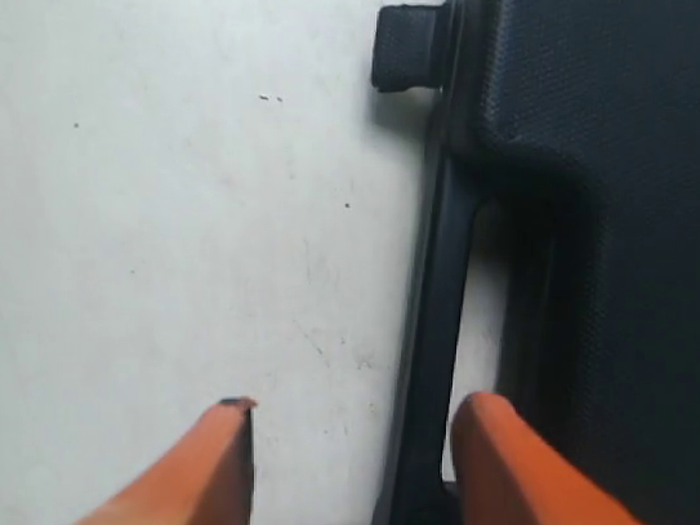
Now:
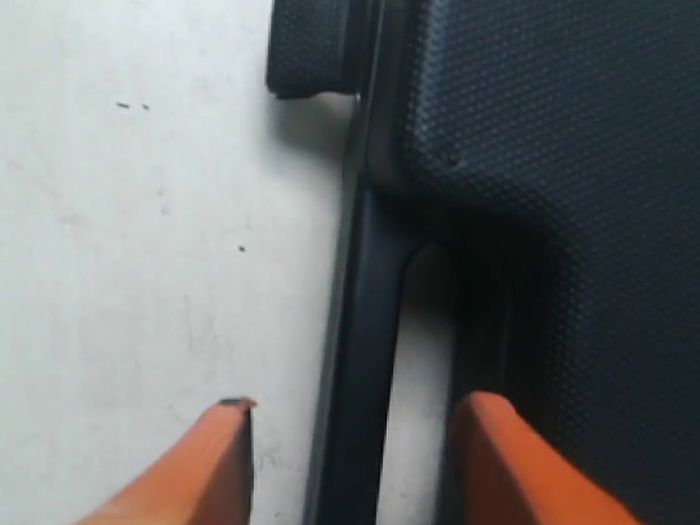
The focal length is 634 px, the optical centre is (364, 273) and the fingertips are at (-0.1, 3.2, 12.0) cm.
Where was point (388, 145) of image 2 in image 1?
[465, 124]
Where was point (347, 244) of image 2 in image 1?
[431, 202]
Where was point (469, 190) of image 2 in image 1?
[523, 157]
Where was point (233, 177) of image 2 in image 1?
[342, 151]
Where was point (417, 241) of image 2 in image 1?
[481, 196]
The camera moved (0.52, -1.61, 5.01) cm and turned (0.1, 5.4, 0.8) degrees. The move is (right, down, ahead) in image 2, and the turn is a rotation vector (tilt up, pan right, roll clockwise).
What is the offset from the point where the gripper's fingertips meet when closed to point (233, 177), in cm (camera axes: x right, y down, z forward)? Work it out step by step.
In image 1: (342, 151)
Lens distortion: small
With the camera's turn undone = (342, 151) rotated by (-0.1, -5.4, -0.8) degrees = (280, 152)
Shift in x = 280 − 233 = 47 px
Pixels from centre = 280 − 364 = -84 px
Depth = (focal length × move right − pixels from centre × move ahead) / shift = (634 × 0.52 − (-84) × 5.01) / 47 = (329.68 − (-420.84)) / 47 = 750.52 / 47 = 16.0 cm
Right of the camera = (x − centre x) × depth / focal length = (233 − 364) × 16.0 / 634 = -3.3 cm
Down from the camera = (y − centre y) × depth / focal length = (177 − 273) × 16.0 / 634 = -2.4 cm
From the fingertips = (right, down, depth) − fingertips = (-3.3, -2.4, 16.0) − (-0.1, 3.2, 12.0) = (-3.2, -5.6, 4.0) cm
Between the fingers? no
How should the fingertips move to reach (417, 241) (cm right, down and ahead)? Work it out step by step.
In image 1: (481, 196)
Lens distortion: small
With the camera's turn undone = (481, 196) rotated by (-0.1, -5.4, -0.8) degrees = (419, 197)
Shift in y = 197 − 241 = -44 px
Pixels from centre = 197 − 273 = -76 px
Depth = (focal length × move down − pixels from centre × move ahead) / shift = (634 × (-1.61) − (-76) × 5.01) / (-44) = (-1020.74 − (-380.76)) / (-44) = -639.98 / (-44) = 14.5 cm
Right of the camera = (x − centre x) × depth / focal length = (417 − 364) × 14.5 / 634 = 1.2 cm
Down from the camera = (y − centre y) × depth / focal length = (241 − 273) × 14.5 / 634 = -0.7 cm
From the fingertips = (right, down, depth) − fingertips = (1.2, -0.7, 14.5) − (-0.1, 3.2, 12.0) = (1.3, -3.9, 2.5) cm
Between the fingers? no
